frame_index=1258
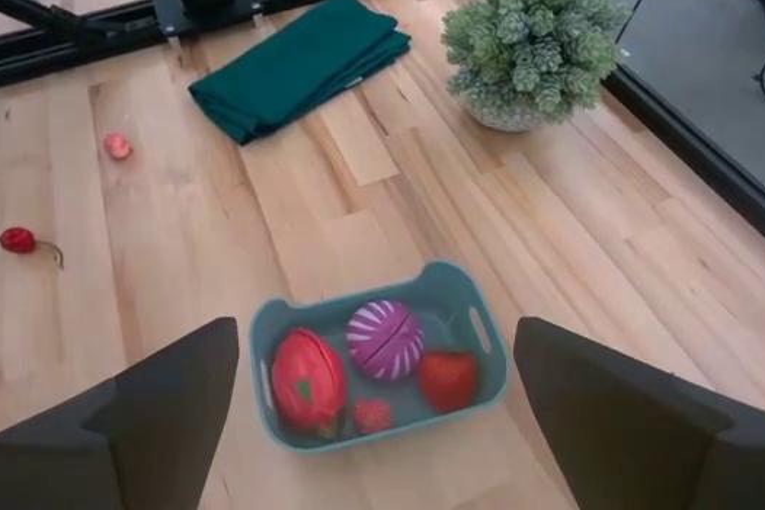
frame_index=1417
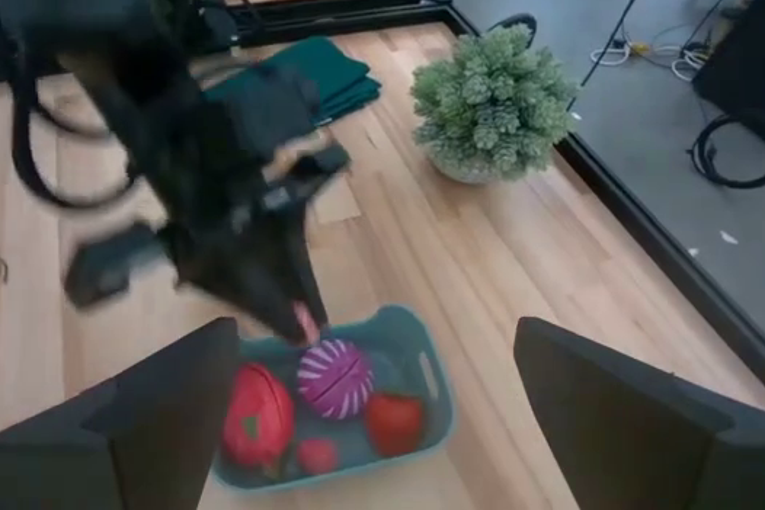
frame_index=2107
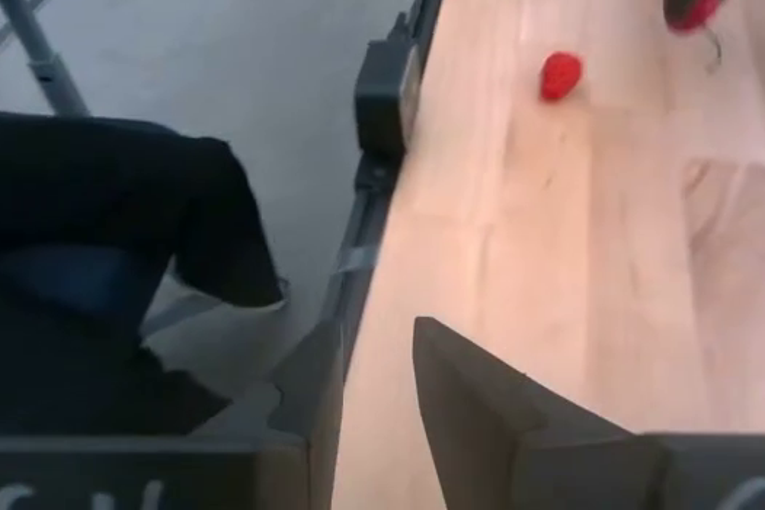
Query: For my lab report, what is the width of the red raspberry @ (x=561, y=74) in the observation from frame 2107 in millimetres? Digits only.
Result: 24
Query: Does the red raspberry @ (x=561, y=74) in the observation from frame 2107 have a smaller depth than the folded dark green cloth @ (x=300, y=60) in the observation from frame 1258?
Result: Yes.
